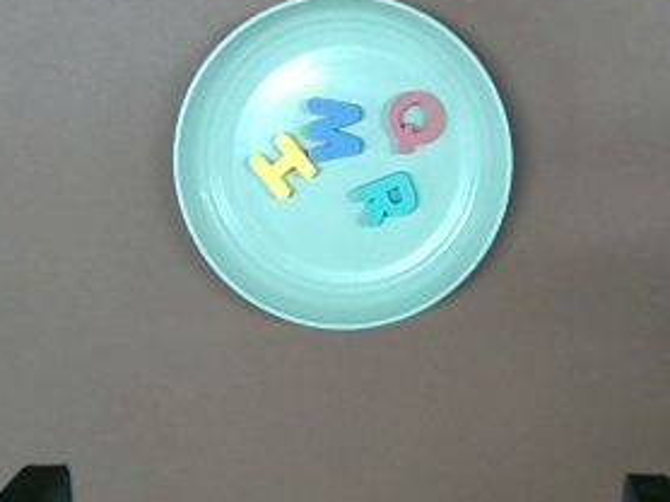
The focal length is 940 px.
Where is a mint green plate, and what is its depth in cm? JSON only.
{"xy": [338, 254], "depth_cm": 57.4}
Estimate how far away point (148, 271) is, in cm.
58.3
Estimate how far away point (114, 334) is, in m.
0.588
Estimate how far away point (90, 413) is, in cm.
59.4
